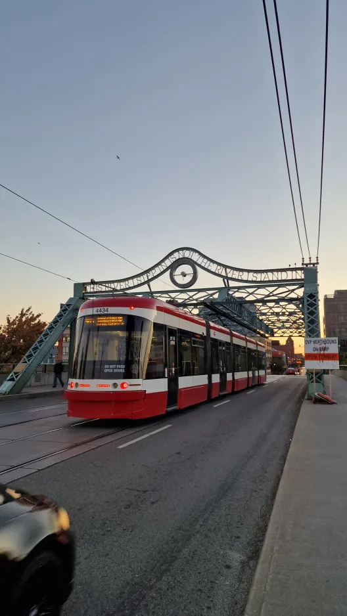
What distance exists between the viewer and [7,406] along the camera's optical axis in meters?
18.0

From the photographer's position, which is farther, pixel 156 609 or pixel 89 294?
pixel 89 294

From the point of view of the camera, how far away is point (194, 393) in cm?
1525

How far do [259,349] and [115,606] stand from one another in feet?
94.3

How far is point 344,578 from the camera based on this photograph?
3275mm

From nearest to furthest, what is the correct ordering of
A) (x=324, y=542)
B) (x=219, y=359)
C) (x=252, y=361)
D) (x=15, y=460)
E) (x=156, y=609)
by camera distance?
(x=156, y=609) → (x=324, y=542) → (x=15, y=460) → (x=219, y=359) → (x=252, y=361)

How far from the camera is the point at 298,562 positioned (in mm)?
3562

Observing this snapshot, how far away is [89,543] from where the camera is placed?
165 inches

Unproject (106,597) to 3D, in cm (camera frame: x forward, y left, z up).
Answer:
(324, 53, -229)

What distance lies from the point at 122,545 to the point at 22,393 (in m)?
20.1

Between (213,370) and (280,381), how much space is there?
23746 millimetres

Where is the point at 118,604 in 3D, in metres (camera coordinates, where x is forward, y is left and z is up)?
(3.15, 0.42, -2.27)

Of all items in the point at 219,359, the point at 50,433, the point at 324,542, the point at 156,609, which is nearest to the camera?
the point at 156,609

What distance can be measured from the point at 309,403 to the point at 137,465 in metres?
12.1

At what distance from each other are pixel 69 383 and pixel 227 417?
5.33 m

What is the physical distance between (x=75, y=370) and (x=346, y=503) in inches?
315

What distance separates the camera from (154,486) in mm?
6137

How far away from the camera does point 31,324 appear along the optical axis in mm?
33375

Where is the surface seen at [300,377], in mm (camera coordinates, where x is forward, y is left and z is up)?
(54875, -16993, -9353)

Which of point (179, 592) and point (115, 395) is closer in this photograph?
point (179, 592)

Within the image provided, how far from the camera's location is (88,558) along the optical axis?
12.6 feet

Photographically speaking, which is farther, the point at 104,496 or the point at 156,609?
the point at 104,496

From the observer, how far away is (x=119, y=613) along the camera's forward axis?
3.05 metres
